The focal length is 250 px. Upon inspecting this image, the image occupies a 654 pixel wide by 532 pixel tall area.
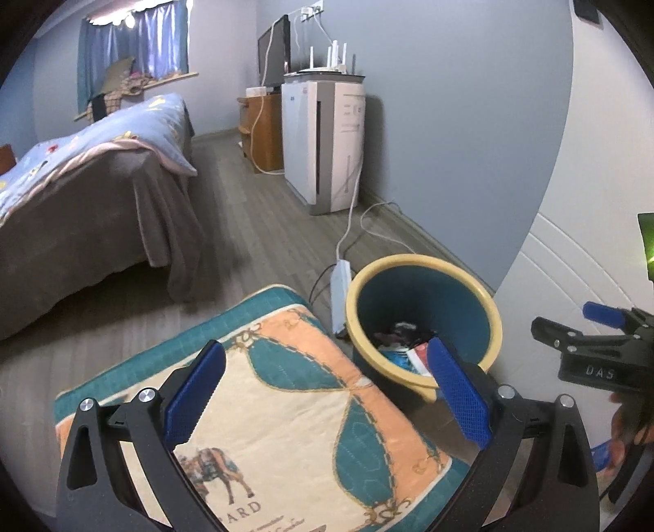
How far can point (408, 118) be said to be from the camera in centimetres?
73.4

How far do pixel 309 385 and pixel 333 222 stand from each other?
0.819m

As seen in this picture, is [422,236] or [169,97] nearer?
[422,236]

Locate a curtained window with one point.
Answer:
(134, 37)

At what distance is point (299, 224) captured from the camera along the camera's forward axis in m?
1.014

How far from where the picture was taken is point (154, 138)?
0.495 m

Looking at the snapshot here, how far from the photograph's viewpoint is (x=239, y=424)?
0.252 m

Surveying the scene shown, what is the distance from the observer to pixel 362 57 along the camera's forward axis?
78.2 cm

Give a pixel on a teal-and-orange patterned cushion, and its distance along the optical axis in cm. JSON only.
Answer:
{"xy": [285, 409], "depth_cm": 26.9}

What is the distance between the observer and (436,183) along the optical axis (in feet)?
2.431

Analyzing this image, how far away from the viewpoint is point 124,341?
54.9 centimetres

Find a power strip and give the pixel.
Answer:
(341,294)

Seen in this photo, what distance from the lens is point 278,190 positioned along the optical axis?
1.259 metres

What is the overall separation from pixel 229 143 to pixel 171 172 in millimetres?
1952

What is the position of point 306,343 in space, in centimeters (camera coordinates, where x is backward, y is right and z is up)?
(-33.9, -2.9, -10.2)

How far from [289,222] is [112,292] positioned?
78.0cm

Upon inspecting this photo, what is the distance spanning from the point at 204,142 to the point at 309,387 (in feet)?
9.657

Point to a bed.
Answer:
(81, 196)

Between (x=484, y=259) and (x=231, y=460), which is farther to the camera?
(x=484, y=259)

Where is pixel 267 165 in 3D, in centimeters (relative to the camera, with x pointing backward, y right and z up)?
(-146.3, -37.8, 65.8)

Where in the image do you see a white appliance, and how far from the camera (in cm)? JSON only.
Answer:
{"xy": [322, 142], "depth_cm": 86.7}

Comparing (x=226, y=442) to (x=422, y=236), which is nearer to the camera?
(x=226, y=442)
